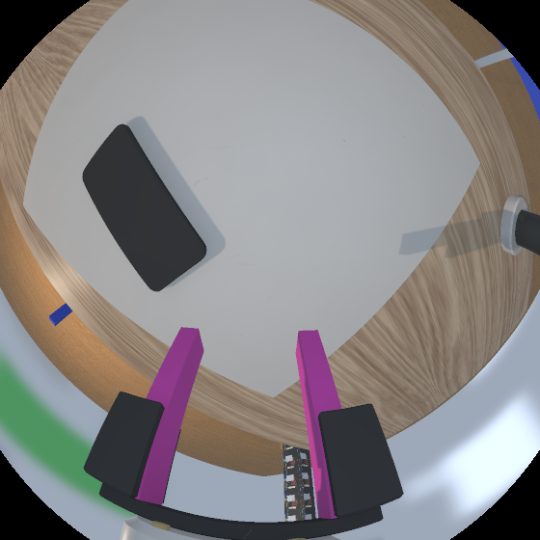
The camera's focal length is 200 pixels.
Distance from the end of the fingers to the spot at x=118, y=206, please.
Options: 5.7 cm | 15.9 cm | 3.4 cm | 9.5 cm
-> 15.9 cm
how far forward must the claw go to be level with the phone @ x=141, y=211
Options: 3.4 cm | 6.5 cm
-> 6.5 cm
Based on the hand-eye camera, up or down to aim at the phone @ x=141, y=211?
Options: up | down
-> up
